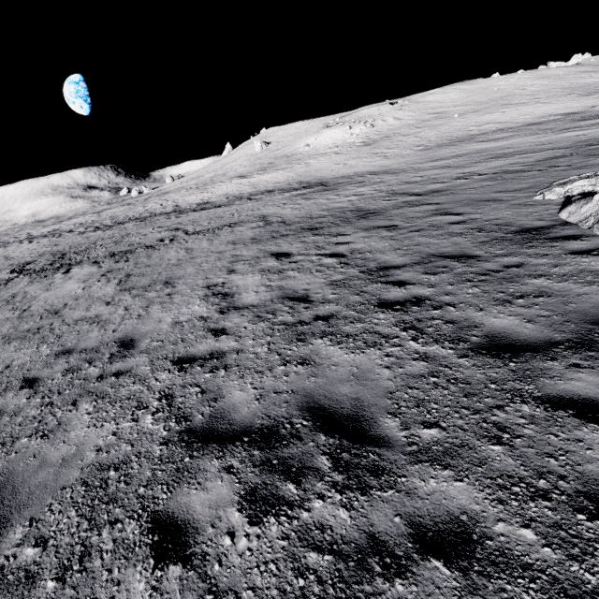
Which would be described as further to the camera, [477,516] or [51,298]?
[51,298]

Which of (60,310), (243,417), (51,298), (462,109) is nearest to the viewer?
(243,417)

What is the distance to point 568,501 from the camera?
2.25 metres

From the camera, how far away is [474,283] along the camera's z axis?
19.4 feet

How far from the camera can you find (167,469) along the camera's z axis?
3.47 m

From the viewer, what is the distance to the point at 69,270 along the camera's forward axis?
16.4m

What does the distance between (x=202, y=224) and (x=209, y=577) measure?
21304mm

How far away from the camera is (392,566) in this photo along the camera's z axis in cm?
214

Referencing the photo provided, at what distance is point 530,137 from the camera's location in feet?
84.5

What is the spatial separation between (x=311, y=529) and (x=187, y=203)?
40810 millimetres

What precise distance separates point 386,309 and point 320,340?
1.47 meters

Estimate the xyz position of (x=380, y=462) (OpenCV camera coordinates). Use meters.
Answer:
(0.79, 1.58, 2.91)

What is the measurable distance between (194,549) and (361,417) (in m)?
2.02

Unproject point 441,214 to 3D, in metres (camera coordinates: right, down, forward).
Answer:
(5.23, -3.13, 11.05)

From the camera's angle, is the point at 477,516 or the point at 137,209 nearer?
the point at 477,516

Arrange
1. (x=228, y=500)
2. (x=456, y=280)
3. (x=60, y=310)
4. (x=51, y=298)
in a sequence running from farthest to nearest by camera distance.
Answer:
(x=51, y=298)
(x=60, y=310)
(x=456, y=280)
(x=228, y=500)

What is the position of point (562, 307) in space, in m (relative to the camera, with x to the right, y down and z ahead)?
(4.01, 0.12, 4.58)

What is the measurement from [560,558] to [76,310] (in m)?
12.5

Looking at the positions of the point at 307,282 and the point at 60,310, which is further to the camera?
the point at 60,310

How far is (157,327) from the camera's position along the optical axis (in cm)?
757

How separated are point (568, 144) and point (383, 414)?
24.8 meters

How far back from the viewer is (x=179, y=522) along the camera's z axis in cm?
284

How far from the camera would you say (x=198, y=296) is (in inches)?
350
